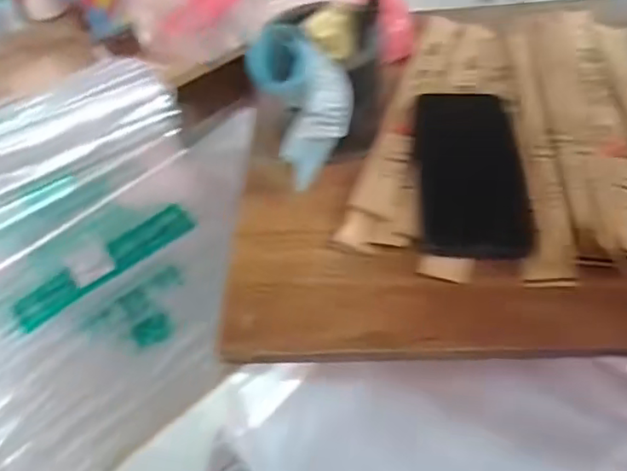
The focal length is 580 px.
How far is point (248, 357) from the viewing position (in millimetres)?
383

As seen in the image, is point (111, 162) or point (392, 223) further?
point (111, 162)

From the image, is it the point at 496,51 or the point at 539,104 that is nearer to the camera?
the point at 539,104

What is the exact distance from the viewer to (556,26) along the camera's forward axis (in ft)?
1.801

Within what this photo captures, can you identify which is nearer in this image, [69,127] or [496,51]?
[496,51]

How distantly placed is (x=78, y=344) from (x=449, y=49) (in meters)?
0.559

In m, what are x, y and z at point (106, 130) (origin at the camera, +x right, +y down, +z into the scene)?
(-0.310, -0.156, 0.874)

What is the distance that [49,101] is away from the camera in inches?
33.51

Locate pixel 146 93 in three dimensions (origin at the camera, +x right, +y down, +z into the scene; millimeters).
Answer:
(-254, -215, 887)

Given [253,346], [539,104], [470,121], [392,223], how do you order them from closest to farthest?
[253,346], [392,223], [539,104], [470,121]

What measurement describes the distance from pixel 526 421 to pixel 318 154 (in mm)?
235

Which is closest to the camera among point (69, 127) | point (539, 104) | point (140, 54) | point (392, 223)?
point (392, 223)

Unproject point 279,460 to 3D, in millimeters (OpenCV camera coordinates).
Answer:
(-24, 158, 412)

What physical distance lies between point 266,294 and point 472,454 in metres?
0.174

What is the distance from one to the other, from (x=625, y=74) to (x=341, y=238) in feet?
0.970

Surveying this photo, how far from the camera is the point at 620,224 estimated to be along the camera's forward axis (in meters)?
0.385

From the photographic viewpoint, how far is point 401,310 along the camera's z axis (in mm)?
395

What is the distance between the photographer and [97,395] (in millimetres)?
687

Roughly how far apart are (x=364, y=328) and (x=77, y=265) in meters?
0.564

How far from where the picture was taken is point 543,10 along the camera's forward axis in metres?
0.600

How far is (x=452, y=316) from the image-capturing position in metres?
0.390

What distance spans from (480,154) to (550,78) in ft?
0.278

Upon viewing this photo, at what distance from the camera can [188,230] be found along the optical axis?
84.7cm
